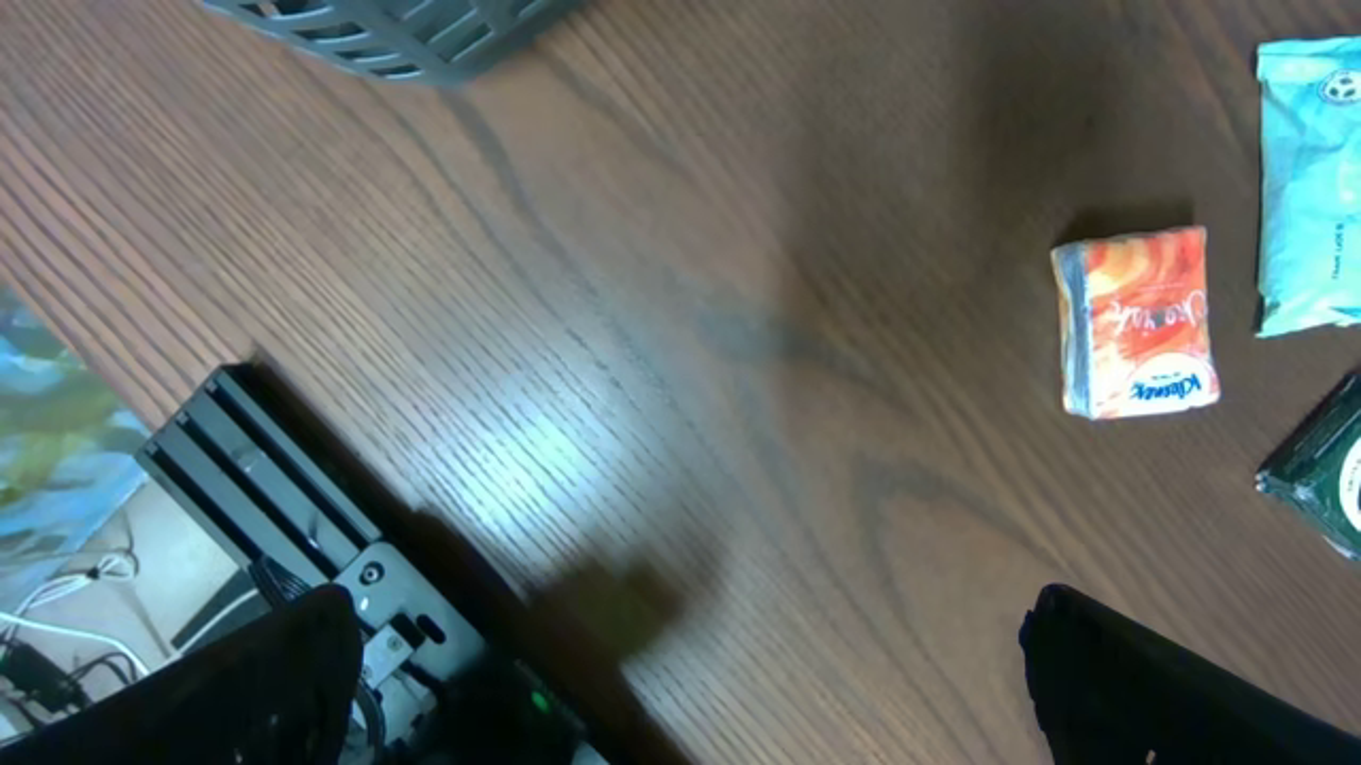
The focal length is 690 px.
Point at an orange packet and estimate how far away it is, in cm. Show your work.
Location: (1138, 319)
Endpoints: (1125, 234), (1143, 414)
Span in the image = √((1143 - 1125)² + (414 - 234)²) = 181 px
Physical span ≈ 7.2 cm
Depth = focal length × physical span / span in the image = 690 × 7.2 / 181 = 27.4 cm
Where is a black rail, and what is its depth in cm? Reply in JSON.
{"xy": [322, 534], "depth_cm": 30.8}
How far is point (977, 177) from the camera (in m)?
0.301
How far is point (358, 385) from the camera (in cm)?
32.1
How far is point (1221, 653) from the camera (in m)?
0.310
